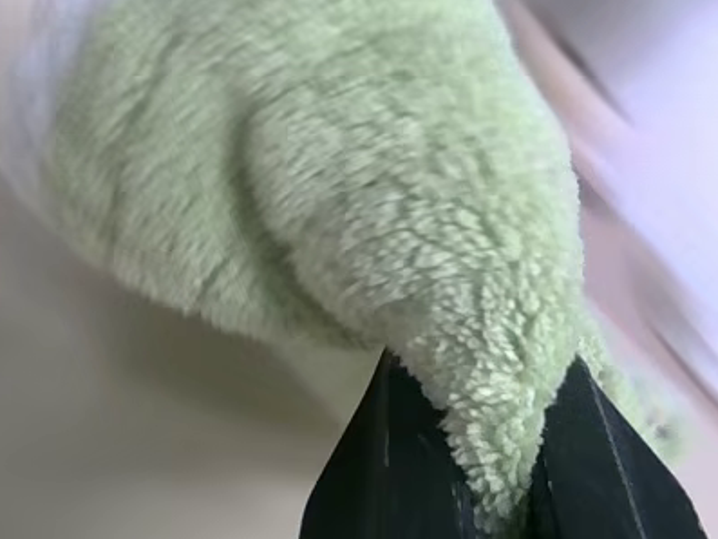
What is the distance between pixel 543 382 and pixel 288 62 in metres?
0.042

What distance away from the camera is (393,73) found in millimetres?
74

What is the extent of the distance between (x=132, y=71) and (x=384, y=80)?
2.8cm

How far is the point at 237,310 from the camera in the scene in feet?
0.275

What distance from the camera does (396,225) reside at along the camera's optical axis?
69 mm

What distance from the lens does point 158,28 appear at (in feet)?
0.260

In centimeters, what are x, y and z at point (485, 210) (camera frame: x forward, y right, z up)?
(6.7, 1.2, 0.6)

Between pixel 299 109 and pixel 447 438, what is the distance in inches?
1.44

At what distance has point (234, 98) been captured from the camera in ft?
0.255

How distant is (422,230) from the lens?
0.068 m

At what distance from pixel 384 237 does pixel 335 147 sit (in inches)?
0.44

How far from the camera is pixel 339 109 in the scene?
0.243 feet

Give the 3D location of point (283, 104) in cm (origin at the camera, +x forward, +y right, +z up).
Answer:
(7.6, -0.8, 1.7)

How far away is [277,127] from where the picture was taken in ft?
0.248

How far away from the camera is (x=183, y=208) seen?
0.081m

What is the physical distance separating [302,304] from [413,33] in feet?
0.107

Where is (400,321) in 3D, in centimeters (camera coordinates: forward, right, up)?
(6.9, 0.4, -0.5)
